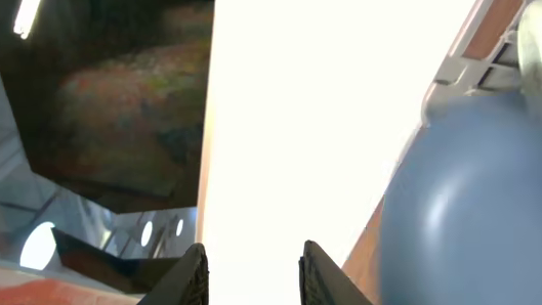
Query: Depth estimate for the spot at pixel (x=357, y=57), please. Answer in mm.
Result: 517mm
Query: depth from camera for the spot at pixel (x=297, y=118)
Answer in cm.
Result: 59.3cm
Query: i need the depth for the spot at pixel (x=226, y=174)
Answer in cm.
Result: 69.4cm
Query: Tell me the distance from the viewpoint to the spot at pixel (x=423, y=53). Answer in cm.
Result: 50.5cm
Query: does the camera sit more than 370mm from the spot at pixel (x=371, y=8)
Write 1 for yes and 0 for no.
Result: 1
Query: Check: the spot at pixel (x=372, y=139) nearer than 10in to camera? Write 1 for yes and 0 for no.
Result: 0
